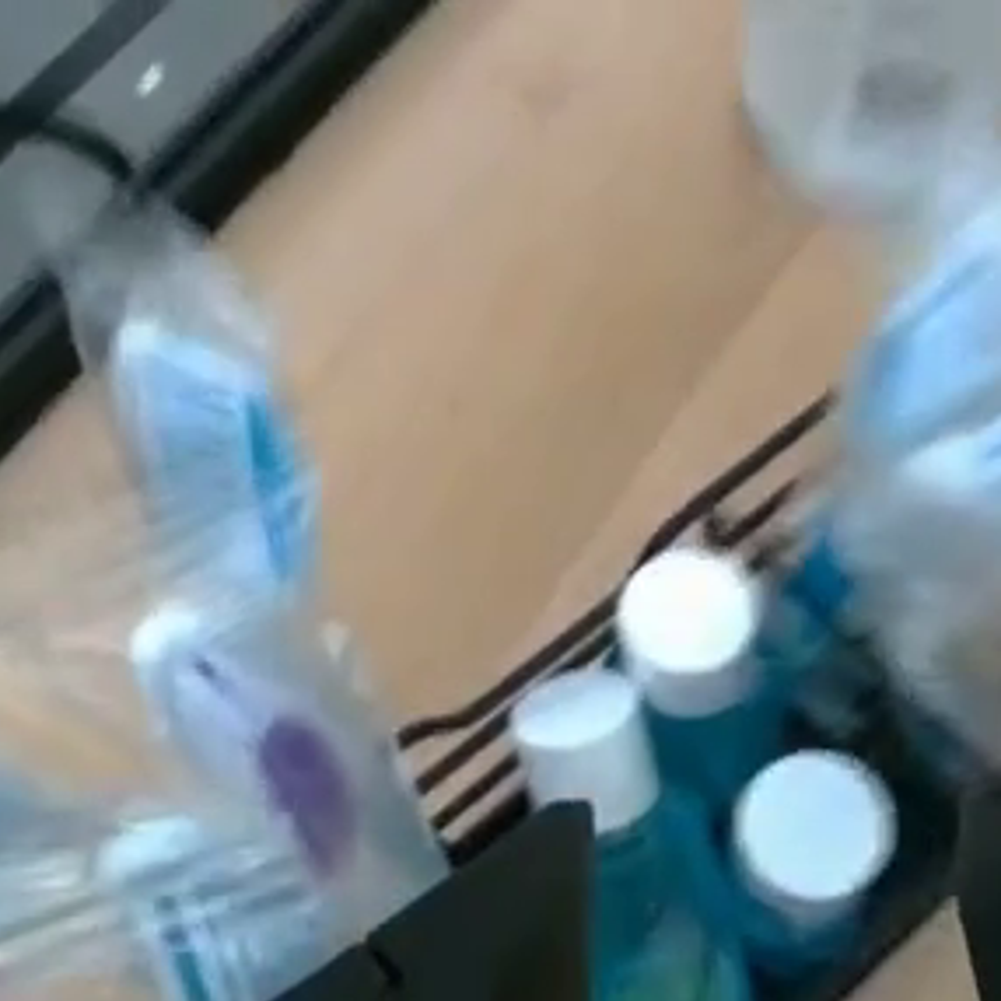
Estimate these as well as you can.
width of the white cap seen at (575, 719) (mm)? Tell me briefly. Maybe 21 millimeters.
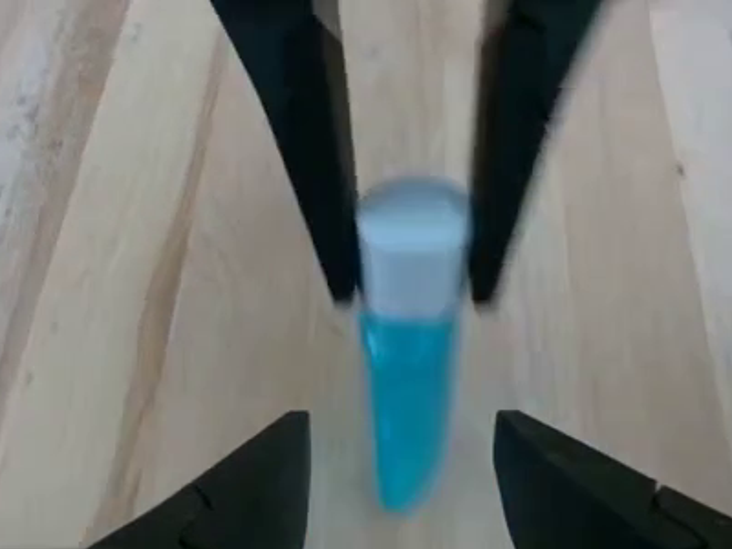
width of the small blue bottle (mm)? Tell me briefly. Maybe 20 millimeters.
